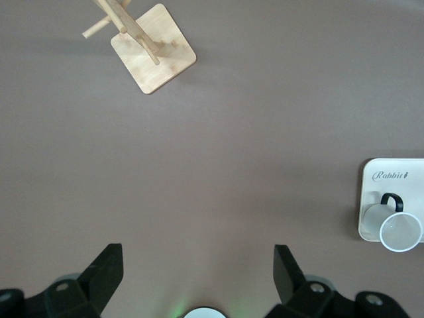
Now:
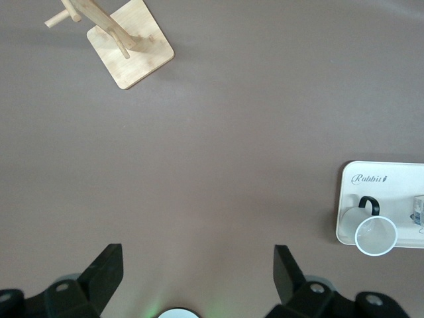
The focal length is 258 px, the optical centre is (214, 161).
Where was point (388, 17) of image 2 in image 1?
[408, 15]
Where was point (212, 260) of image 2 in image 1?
[236, 259]
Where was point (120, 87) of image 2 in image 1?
[144, 92]
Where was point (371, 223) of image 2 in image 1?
[394, 219]
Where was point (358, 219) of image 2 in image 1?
[381, 216]
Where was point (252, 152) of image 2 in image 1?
[274, 152]
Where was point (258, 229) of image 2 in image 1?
[281, 228]
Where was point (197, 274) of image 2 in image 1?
[222, 273]
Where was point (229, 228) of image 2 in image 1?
[253, 228]
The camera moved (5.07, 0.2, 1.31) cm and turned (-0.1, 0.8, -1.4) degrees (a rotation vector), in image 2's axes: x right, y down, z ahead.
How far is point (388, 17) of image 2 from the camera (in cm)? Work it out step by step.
Same point in image 1: (408, 15)
Lens distortion: small
With the camera's turn undone = (408, 15) rotated by (0.1, -0.8, 1.4) degrees = (406, 21)
Parallax in x = 406 − 388 = 18 px
Pixels from centre = 406 − 214 = 192 px
Depth = (focal length × move right − pixels from centre × move ahead) ÷ parallax = (258 × 5.07 − 192 × 1.31) ÷ 18 = (1308.06 − 251.52) ÷ 18 = 1056.54 ÷ 18 = 58.7 cm
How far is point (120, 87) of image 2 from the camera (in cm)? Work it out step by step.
Same point in image 1: (144, 92)
Lens distortion: small
With the camera's turn undone = (144, 92) rotated by (0.1, -0.8, 1.4) degrees = (142, 90)
Parallax in x = 142 − 120 = 22 px
Pixels from centre = 142 − 214 = -72 px
Depth = (focal length × move right − pixels from centre × move ahead) ÷ parallax = (258 × 5.07 − (-72) × 1.31) ÷ 22 = (1308.06 − (-94.32)) ÷ 22 = 1402.38 ÷ 22 = 63.7 cm
